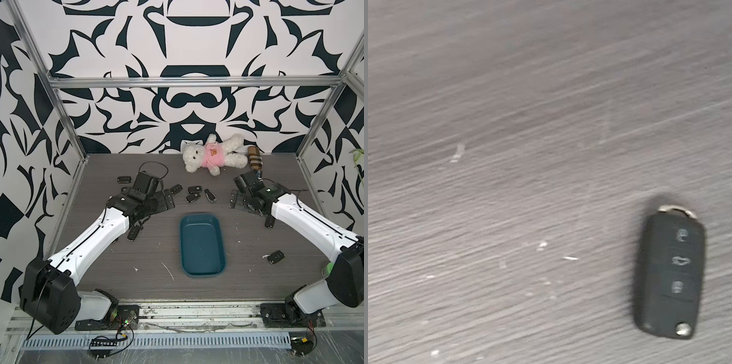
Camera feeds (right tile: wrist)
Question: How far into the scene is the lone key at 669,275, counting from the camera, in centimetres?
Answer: 24.5 centimetres

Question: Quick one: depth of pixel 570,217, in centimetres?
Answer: 25.3 centimetres

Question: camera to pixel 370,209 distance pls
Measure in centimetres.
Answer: 22.9 centimetres

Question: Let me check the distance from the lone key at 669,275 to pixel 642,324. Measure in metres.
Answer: 0.029 metres

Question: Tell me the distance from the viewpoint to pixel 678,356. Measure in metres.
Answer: 0.253 metres

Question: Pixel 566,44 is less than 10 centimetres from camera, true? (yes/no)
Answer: no

